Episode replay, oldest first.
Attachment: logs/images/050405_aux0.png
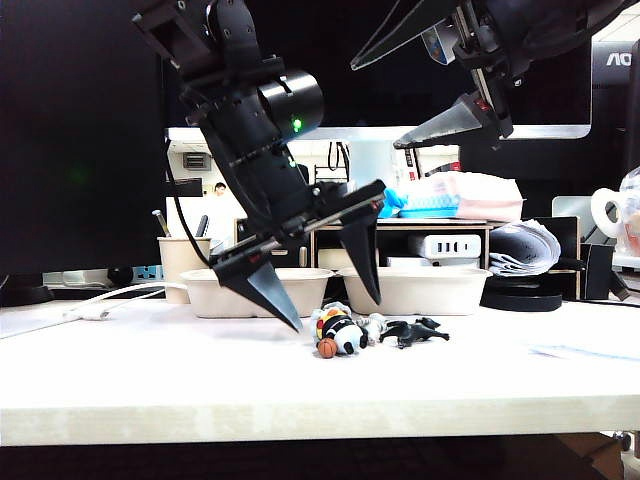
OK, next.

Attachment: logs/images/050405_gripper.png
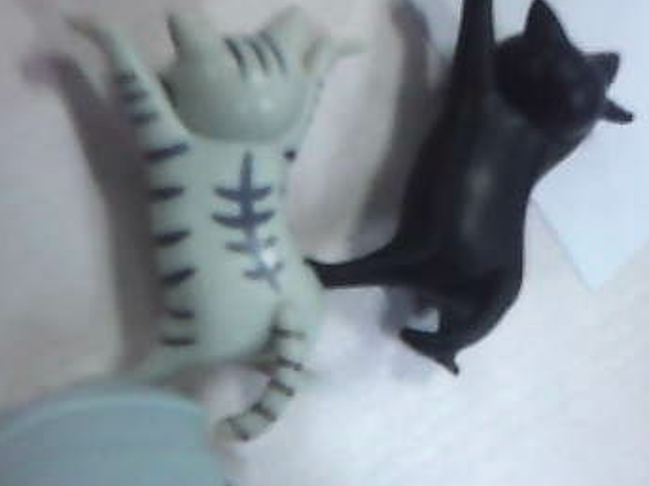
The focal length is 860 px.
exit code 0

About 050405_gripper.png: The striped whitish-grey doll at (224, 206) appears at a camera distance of 11.1 cm.
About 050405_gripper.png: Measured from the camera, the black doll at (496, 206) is 12.7 cm away.
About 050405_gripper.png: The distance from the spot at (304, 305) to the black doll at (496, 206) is 3.3 cm.
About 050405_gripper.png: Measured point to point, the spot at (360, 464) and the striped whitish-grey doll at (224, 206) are 5.2 cm apart.
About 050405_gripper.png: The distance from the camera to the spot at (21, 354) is 11.2 cm.
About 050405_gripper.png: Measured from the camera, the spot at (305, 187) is 12.8 cm away.
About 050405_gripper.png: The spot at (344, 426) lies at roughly 13.6 cm from the camera.
